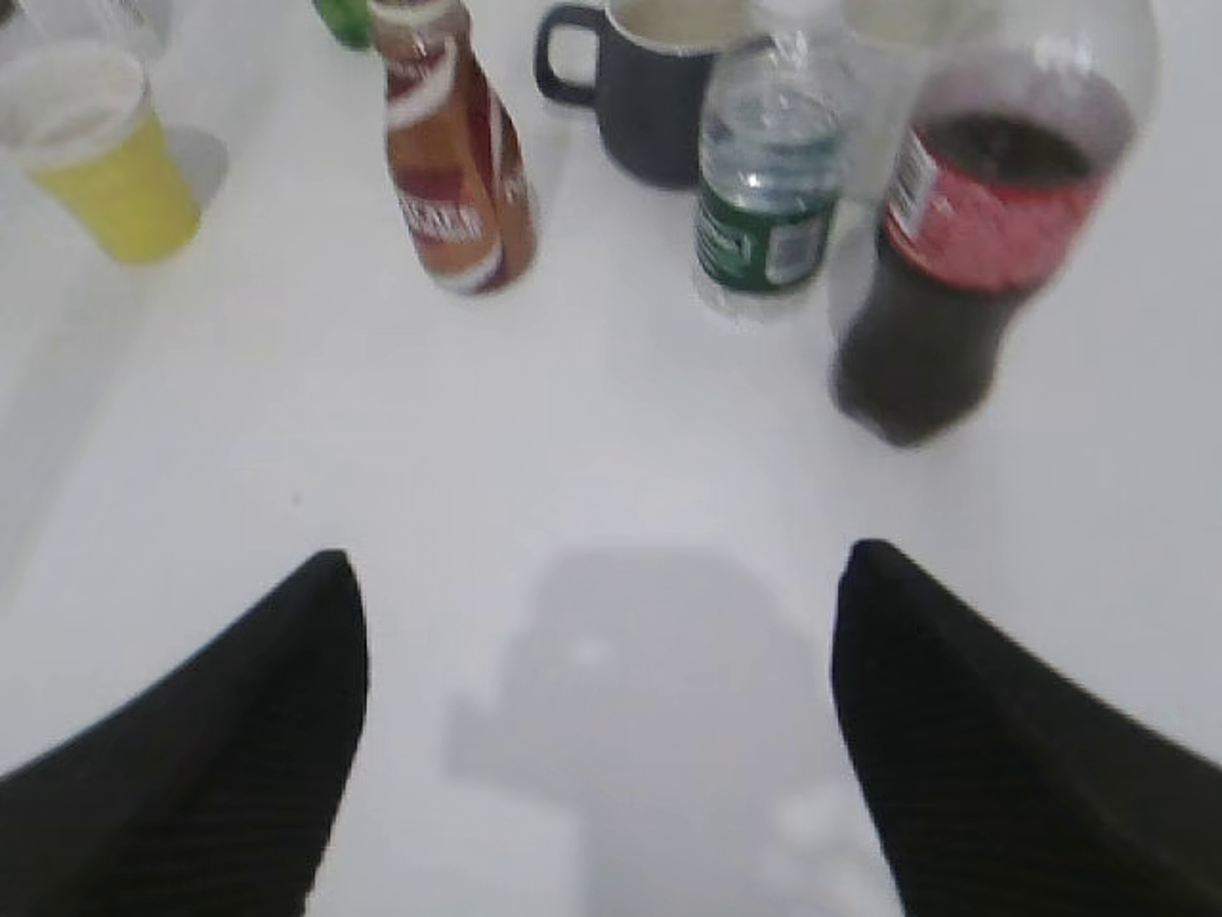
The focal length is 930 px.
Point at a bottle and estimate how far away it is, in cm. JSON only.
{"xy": [995, 123], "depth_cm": 27.2}
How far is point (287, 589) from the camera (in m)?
0.105
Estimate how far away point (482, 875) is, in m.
0.339
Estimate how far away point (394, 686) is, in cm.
37.7
